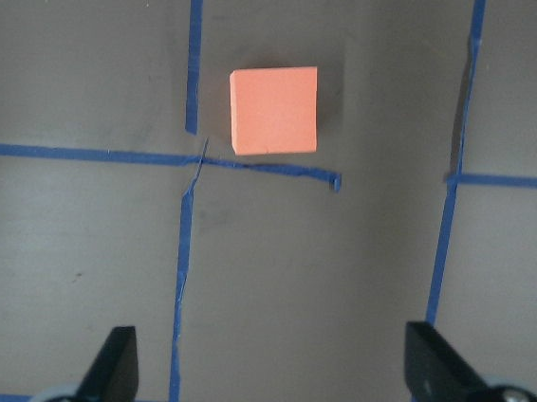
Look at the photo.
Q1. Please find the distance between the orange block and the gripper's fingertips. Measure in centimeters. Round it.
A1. 19

